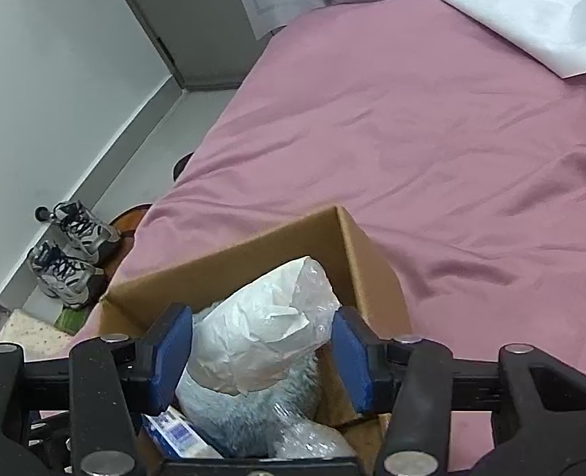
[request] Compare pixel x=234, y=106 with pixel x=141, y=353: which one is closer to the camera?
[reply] pixel x=141, y=353
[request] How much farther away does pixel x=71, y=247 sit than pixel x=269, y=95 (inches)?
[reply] 27.9
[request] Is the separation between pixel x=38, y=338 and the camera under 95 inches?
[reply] Yes
